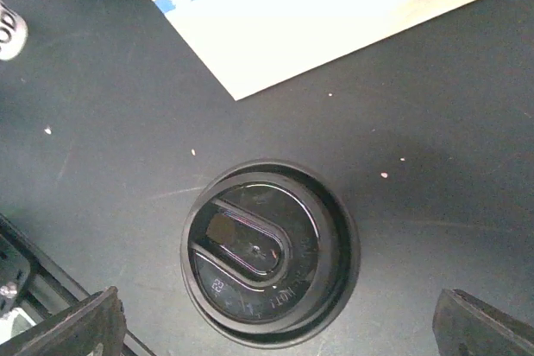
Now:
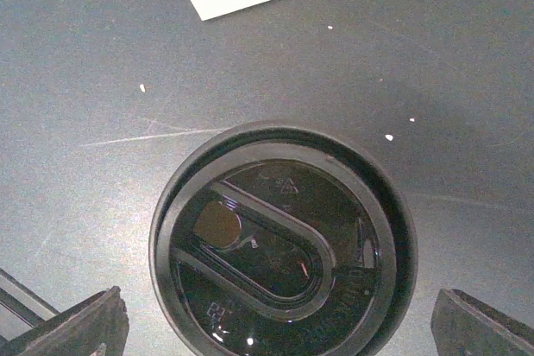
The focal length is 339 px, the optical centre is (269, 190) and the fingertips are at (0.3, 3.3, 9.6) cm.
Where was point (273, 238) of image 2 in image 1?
[254, 234]
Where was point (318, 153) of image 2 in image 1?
[279, 176]
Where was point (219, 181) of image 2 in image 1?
[218, 198]
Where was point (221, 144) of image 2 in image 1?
[224, 177]
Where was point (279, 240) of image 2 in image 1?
[258, 235]
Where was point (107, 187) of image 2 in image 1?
[167, 227]
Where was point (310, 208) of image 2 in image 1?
[276, 212]
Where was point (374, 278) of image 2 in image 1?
[317, 256]
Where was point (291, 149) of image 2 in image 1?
[262, 174]
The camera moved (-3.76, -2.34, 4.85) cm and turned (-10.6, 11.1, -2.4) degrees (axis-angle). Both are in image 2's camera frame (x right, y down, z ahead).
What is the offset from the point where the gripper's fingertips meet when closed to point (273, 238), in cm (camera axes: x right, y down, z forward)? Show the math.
Same point in image 1: (254, 234)
Lens distortion: small
Corrected for the turn = (254, 234) rotated by (10.6, -11.1, 2.4) degrees = (186, 169)
Disparity in x = 186 - 273 = -87 px
Pixels from centre = 186 - 269 = -83 px
Depth = (focal length * move right - pixels from centre * move ahead) / disparity = (339 * (-3.76) - (-83) * 4.85) / (-87) = (-1274.64 - (-402.55)) / (-87) = -872.09 / (-87) = 10.0 cm
Right of the camera = (x - centre x) * depth / focal length = (273 - 269) * 10.0 / 339 = 0.1 cm
Down from the camera = (y - centre y) * depth / focal length = (238 - 190) * 10.0 / 339 = 1.4 cm
Offset = (right, down, depth) - fingertips = (0.1, 1.4, 10.0) - (0.3, 3.3, 9.6) = (-0.2, -1.9, 0.4) cm
If I closed now, would that point be between the fingertips? maybe
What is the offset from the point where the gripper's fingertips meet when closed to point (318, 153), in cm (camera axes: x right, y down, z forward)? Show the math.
Same point in image 1: (279, 176)
Lens distortion: small
Corrected for the turn = (279, 176) rotated by (10.6, -11.1, 2.4) degrees = (214, 110)
Disparity in x = 214 - 318 = -104 px
Pixels from centre = 214 - 269 = -55 px
Depth = (focal length * move right - pixels from centre * move ahead) / disparity = (339 * (-3.76) - (-55) * 4.85) / (-104) = (-1274.64 - (-266.75)) / (-104) = -1007.89 / (-104) = 9.7 cm
Right of the camera = (x - centre x) * depth / focal length = (318 - 269) * 9.7 / 339 = 1.4 cm
Down from the camera = (y - centre y) * depth / focal length = (153 - 190) * 9.7 / 339 = -1.1 cm
Offset = (right, down, depth) - fingertips = (1.4, -1.1, 9.7) - (0.3, 3.3, 9.6) = (1.1, -4.4, 0.1) cm
If I closed now, would that point be between the fingertips? no
